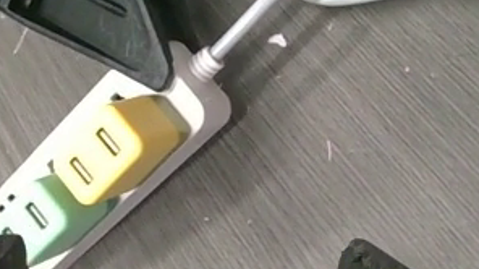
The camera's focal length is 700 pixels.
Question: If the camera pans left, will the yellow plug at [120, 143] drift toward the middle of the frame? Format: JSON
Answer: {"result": "yes"}

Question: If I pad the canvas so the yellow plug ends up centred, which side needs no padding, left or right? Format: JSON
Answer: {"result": "right"}

